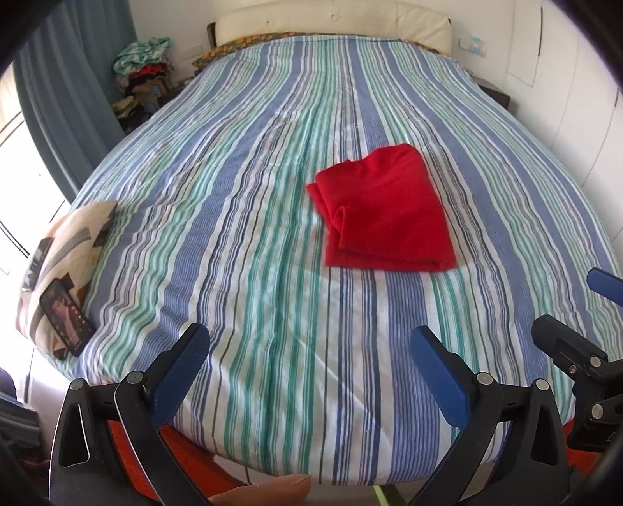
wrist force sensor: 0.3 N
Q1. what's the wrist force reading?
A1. The wrist force sensor reads 0.3 N.

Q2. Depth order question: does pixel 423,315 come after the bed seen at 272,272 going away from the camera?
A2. no

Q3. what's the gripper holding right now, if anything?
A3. The gripper isn't holding anything, its jaws are open and empty.

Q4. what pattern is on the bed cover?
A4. blue, green and white stripes

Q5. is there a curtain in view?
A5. yes, on the left

